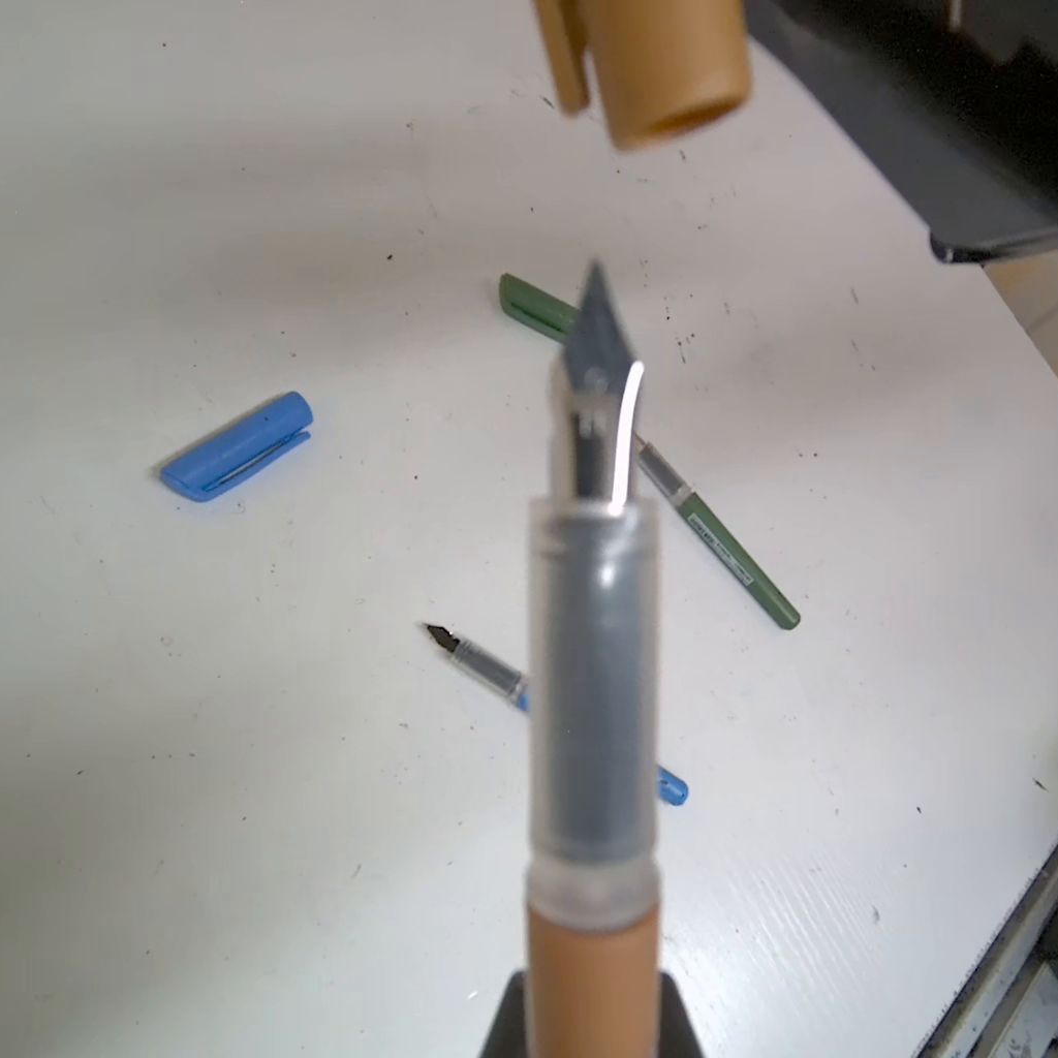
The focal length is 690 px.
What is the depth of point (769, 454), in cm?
38.2
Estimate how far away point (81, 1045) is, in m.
0.192
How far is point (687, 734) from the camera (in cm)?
30.2
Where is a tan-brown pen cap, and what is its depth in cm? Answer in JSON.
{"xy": [673, 66], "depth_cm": 5.9}
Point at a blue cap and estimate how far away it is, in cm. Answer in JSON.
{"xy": [267, 432], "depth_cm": 26.1}
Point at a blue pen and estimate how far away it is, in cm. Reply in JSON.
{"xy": [507, 682], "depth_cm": 27.3}
